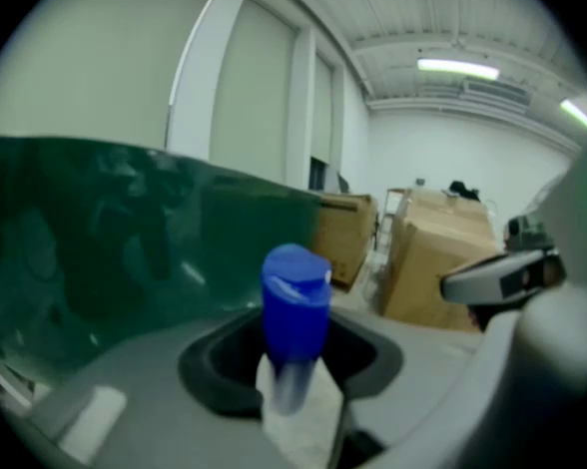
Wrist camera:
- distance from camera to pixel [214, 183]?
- ~16.2 cm.
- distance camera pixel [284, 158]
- ~123.2 cm.
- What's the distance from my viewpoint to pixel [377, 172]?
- ~261.3 cm.
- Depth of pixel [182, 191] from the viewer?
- ~13.6 cm.
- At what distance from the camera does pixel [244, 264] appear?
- ~25.8 cm.
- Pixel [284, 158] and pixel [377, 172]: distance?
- ~228.5 cm.
